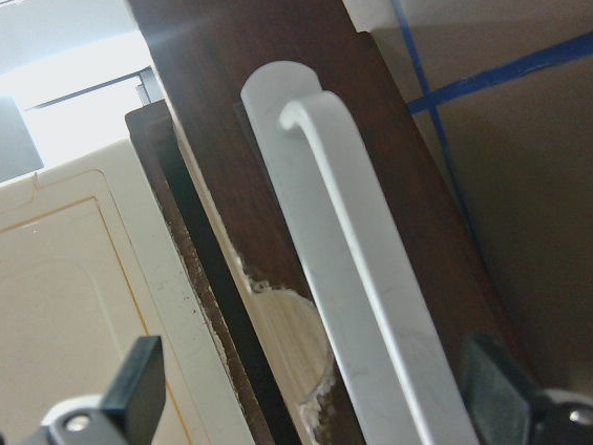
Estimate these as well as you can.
Question: Determine whether the handle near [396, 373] is within 0.018 m of the end-effector fingertips.
Answer: no

